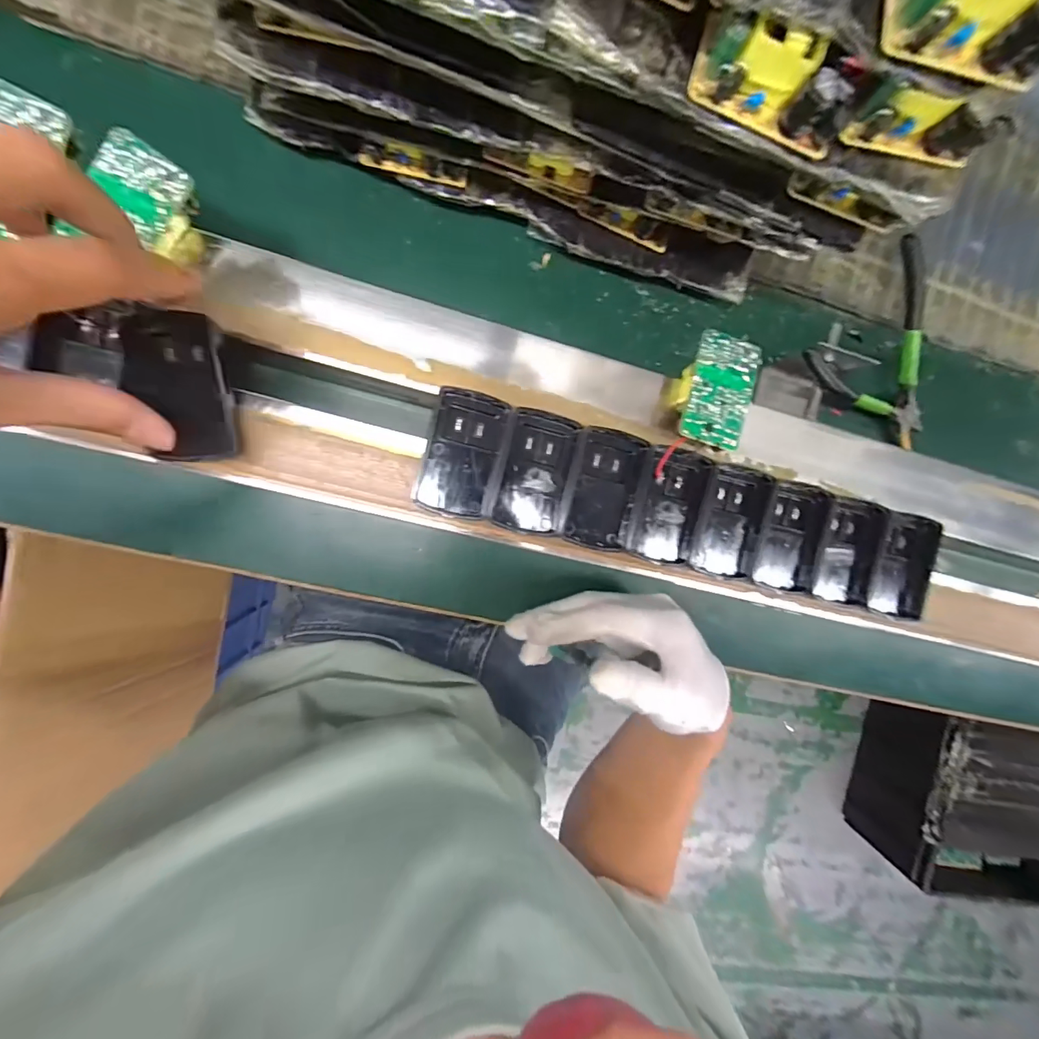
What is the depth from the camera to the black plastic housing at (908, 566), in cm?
30.0
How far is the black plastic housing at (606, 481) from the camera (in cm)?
26.7
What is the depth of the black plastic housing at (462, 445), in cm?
25.3
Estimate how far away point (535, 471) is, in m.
0.256
